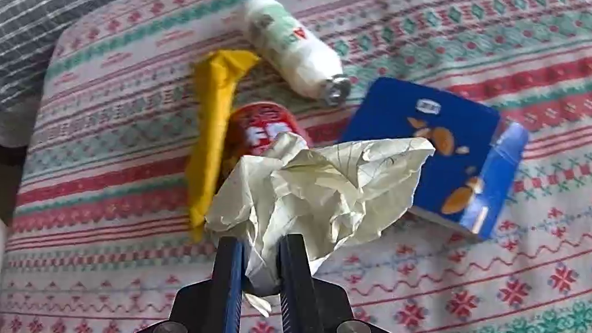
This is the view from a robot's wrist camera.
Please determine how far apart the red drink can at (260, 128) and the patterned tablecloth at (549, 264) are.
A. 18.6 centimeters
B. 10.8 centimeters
A
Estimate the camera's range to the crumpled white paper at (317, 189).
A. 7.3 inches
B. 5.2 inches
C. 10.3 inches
B
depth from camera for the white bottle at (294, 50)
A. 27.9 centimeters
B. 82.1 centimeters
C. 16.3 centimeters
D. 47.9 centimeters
A
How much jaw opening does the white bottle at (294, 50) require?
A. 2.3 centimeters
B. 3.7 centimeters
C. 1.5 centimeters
B
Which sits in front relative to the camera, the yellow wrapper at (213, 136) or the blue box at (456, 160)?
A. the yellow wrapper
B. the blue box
B
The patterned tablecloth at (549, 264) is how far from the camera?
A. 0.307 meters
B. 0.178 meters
B
